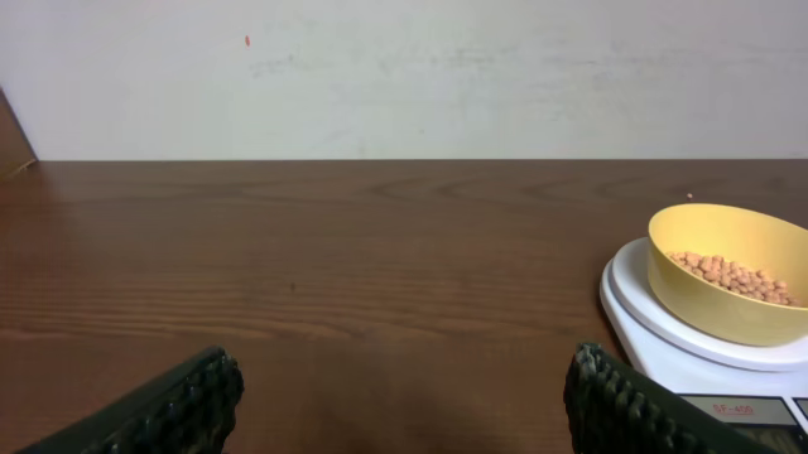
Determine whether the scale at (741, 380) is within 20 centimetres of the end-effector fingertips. No
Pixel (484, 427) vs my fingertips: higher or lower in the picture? Lower
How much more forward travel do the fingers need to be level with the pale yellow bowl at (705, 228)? 224 millimetres
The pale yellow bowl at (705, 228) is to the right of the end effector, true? Yes
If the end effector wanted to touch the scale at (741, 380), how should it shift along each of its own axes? Right: 214 millimetres, down: 129 millimetres and forward: 120 millimetres
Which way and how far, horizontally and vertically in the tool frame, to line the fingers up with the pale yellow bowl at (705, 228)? Right: 240 millimetres and down: 73 millimetres
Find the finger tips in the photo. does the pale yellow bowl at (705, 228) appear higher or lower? Higher
